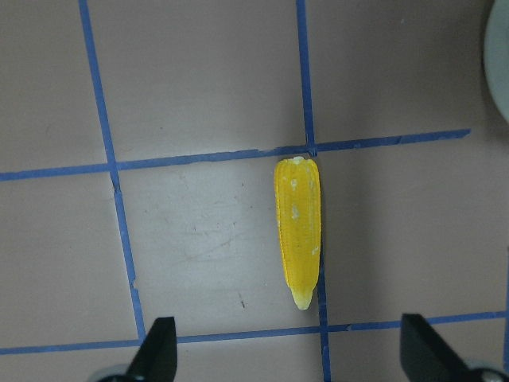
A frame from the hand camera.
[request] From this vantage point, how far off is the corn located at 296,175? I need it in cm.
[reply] 38.9
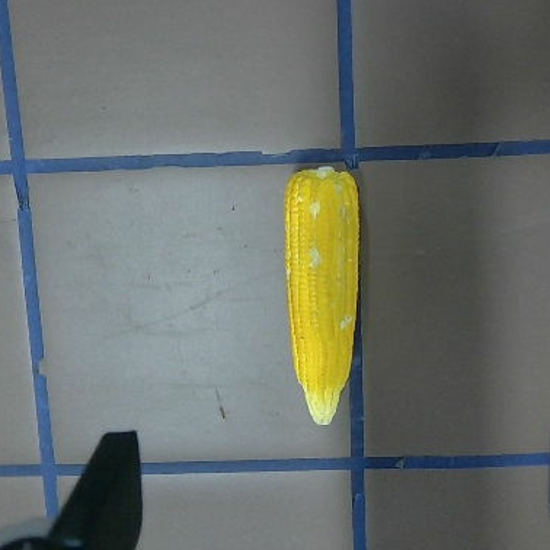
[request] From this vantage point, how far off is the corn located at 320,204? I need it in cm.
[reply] 43.2
